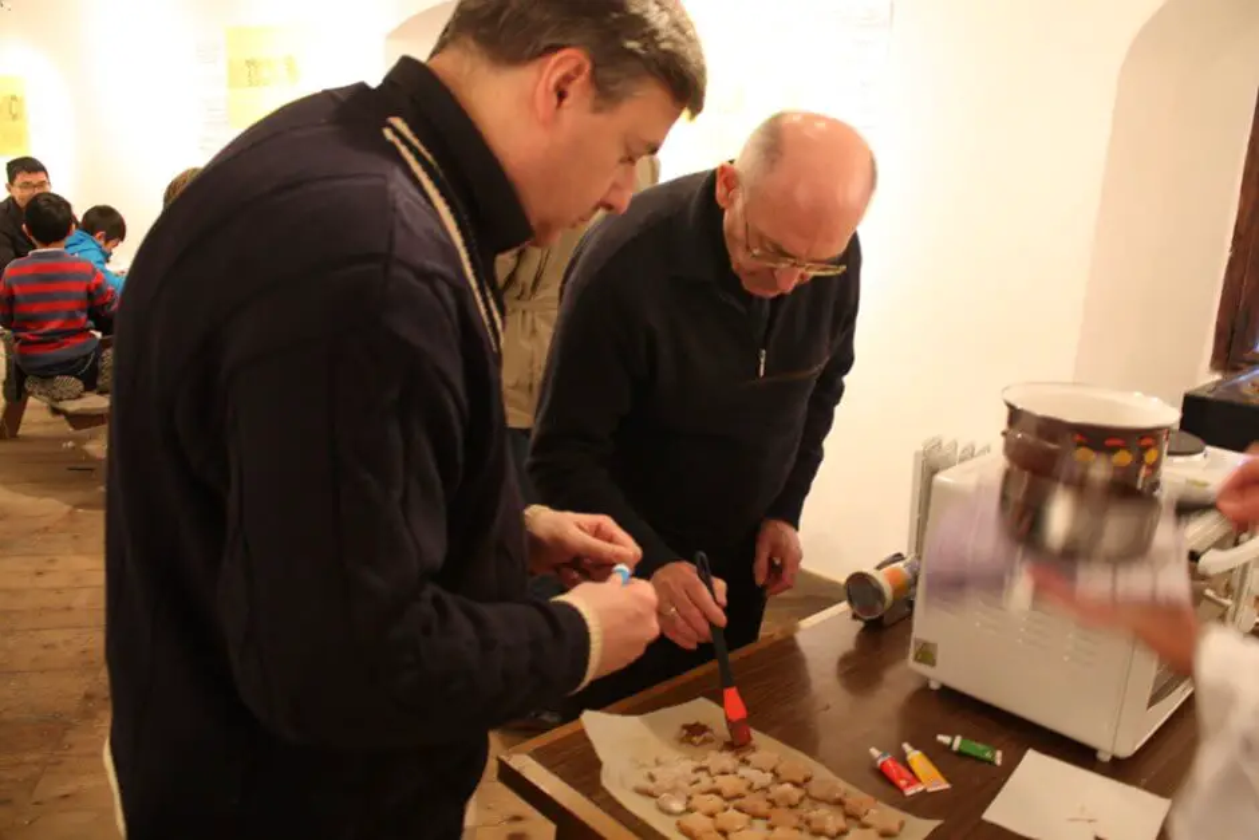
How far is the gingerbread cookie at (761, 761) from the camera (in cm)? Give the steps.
Edge pixels: (745, 756), (780, 762)
True size ≈ 4.1 cm
Apparent size = √((780 − 745)² + (762 − 756)²) = 36 px
Focal length ≈ 1010 px
Distance = focal length × true size ÷ apparent size = 1010 × 4.1 ÷ 36 = 115.0 cm
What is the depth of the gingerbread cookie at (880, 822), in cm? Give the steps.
Edge pixels: (863, 816), (901, 830)
True size ≈ 4.3 cm
Apparent size = √((901 − 863)² + (830 − 816)²) = 40 px
Distance = focal length × true size ÷ apparent size = 1010 × 4.3 ÷ 40 = 108.6 cm
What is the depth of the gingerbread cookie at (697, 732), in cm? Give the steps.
Edge pixels: (678, 736), (715, 736)
True size ≈ 4.5 cm
Apparent size = 715 − 678 = 37 px
Distance = focal length × true size ÷ apparent size = 1010 × 4.5 ÷ 37 = 122.8 cm
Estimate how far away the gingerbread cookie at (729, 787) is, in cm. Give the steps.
Edge pixels: (713, 786), (750, 786)
True size ≈ 4.1 cm
Apparent size = 750 − 713 = 37 px
Distance = focal length × true size ÷ apparent size = 1010 × 4.1 ÷ 37 = 111.9 cm
